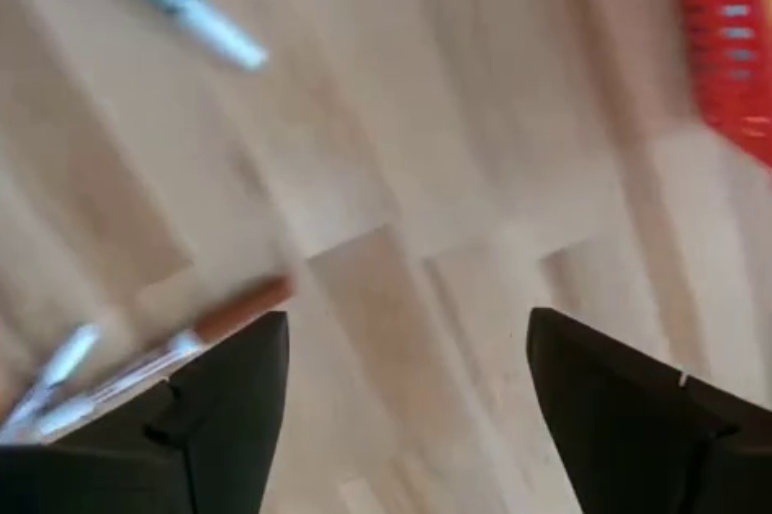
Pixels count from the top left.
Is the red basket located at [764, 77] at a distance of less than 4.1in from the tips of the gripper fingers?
Nope

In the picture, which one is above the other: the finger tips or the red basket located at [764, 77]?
The red basket located at [764, 77]

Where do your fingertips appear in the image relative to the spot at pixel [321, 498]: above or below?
Above

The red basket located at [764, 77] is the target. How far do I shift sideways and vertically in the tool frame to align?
4.6in to the right, 1.8in up

